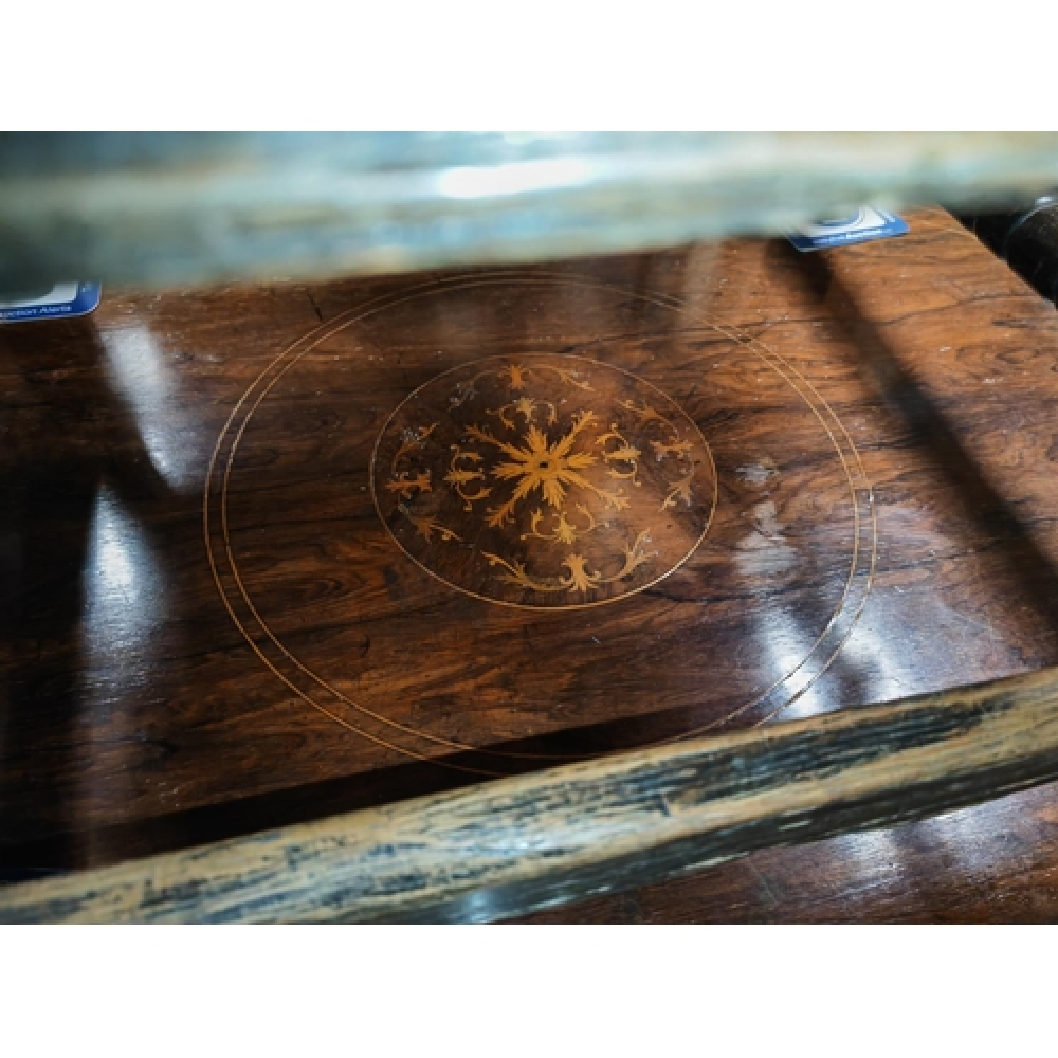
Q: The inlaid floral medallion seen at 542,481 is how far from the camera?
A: 1080 mm
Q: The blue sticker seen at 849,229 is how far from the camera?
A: 1278 mm
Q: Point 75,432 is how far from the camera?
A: 1087 mm
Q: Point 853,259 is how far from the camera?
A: 1262 mm
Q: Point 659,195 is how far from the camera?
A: 742 mm
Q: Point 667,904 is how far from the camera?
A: 922 mm
